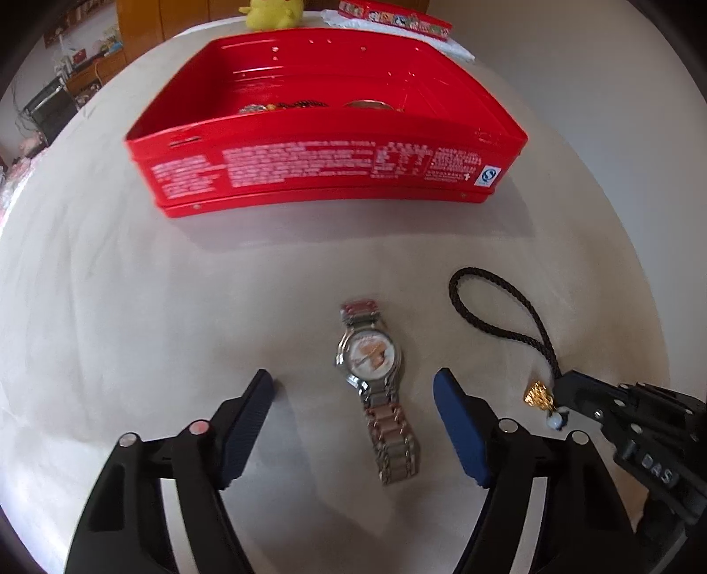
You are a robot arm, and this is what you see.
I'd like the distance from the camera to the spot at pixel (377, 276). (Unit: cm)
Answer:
I'd say 14.8 centimeters.
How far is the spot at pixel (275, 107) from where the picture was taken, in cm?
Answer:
It's about 17.2 centimeters away.
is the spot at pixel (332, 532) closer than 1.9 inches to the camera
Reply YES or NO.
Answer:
NO
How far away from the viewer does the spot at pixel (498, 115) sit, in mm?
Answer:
149 millimeters or so.
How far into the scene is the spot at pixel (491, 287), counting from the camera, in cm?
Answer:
Depth: 15.8 centimeters.
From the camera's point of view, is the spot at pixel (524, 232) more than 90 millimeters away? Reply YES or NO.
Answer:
YES
